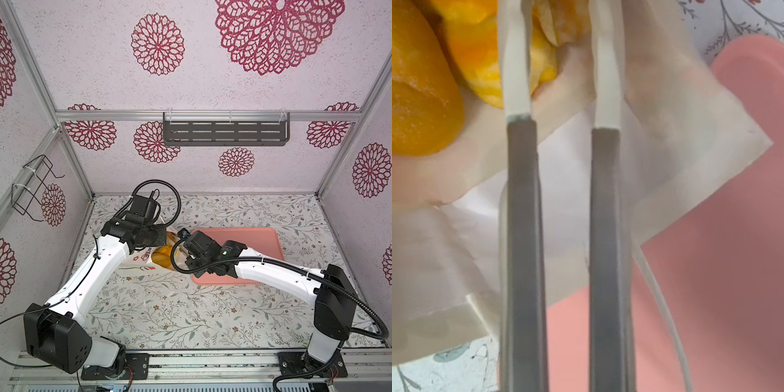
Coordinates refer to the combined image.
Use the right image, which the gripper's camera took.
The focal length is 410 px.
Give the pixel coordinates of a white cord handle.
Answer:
(676, 336)

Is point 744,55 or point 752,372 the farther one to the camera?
point 744,55

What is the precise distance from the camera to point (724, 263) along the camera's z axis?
25.7 cm

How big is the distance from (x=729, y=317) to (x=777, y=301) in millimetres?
33

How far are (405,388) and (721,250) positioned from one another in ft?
0.636

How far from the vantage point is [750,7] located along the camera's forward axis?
29.0 centimetres

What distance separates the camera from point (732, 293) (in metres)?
0.256

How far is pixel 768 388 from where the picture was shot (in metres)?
0.252

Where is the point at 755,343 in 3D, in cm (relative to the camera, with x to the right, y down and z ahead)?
(10.0, 8.2, 25.4)

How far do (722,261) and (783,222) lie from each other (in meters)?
0.048

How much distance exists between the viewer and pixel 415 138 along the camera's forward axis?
0.552ft

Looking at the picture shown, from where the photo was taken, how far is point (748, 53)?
0.910 feet

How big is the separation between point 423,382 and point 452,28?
0.558ft

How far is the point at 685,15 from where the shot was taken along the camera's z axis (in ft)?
0.919

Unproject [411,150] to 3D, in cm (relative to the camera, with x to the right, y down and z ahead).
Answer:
(-7.5, -1.9, 17.3)

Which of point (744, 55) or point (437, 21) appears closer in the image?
point (437, 21)

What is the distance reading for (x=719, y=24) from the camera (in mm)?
284

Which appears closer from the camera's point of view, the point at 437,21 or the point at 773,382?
the point at 437,21
